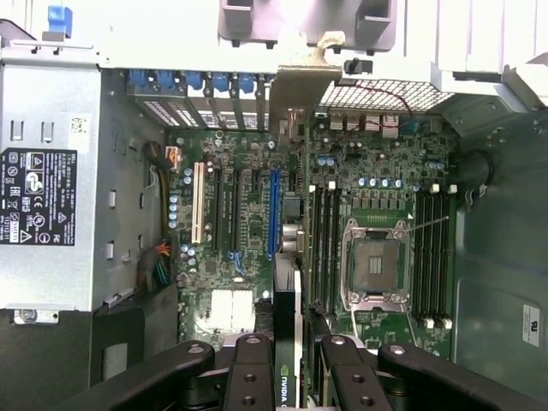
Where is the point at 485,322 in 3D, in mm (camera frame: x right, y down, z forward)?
(208, 111, 326)

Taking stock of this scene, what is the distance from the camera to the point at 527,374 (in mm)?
271

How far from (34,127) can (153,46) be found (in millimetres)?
96

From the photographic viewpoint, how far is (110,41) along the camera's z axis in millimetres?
222

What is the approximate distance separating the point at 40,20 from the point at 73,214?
30.4cm

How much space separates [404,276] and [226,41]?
34.0cm

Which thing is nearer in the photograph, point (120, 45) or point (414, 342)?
point (120, 45)

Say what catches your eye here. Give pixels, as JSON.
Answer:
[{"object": "gpu", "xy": [288, 300]}]

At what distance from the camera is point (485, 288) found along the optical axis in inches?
12.91

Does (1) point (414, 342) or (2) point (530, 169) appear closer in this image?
(2) point (530, 169)

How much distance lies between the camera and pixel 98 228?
0.761 feet

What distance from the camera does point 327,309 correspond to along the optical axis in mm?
372

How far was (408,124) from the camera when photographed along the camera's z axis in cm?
36.8

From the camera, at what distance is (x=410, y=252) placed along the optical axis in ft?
1.243

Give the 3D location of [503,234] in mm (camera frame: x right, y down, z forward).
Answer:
(210, 23, 305)

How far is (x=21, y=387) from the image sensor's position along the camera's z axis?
0.728ft

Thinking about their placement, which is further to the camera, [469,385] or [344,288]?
[344,288]

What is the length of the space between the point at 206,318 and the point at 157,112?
220 mm
